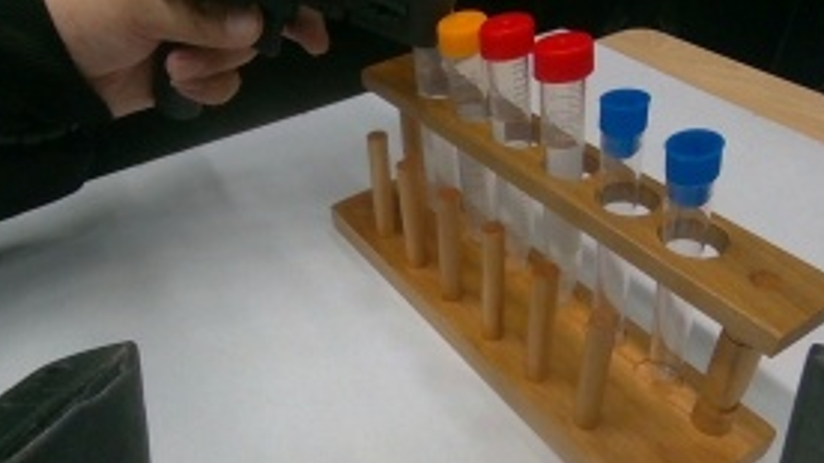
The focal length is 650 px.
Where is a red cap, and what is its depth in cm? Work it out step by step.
Position in the image: (565, 49)
Endpoints: (535, 56), (592, 56)
Size in pixels = 592 − 535 = 57 px
Actual size ≈ 1.9 cm
Depth = focal length × actual size ÷ size in pixels = 650 × 1.9 ÷ 57 = 21.7 cm
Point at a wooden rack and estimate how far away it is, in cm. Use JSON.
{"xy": [655, 437], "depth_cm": 24.5}
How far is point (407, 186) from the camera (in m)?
0.293
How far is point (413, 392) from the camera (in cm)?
29.0
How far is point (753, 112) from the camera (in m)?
0.462
